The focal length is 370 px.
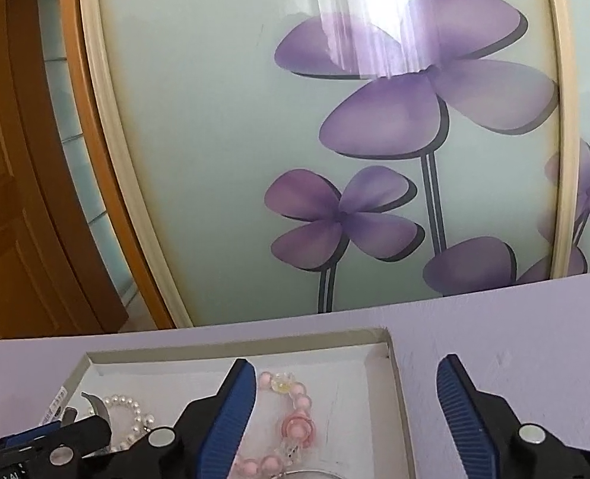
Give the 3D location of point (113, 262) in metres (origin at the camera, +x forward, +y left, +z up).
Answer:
(2.051, 1.124, -0.119)

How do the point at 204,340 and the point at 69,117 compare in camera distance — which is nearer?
the point at 204,340

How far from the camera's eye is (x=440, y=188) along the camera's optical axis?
599mm

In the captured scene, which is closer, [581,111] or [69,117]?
[581,111]

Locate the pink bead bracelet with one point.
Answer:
(298, 425)

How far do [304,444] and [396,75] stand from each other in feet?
1.749

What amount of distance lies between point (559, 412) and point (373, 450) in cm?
12.6

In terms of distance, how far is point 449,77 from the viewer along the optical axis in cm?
51.6

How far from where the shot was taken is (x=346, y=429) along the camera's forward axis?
0.212 meters

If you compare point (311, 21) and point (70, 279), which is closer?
point (311, 21)

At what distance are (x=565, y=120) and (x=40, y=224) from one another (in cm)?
186.0

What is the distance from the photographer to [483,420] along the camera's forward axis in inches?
2.83

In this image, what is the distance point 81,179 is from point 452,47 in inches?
78.80

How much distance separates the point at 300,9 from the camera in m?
0.502

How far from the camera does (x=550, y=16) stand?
429 mm

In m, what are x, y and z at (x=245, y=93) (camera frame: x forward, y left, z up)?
(0.573, 0.087, 0.242)

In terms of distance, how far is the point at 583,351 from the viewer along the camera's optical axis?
20.5 centimetres

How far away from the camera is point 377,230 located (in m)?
0.648
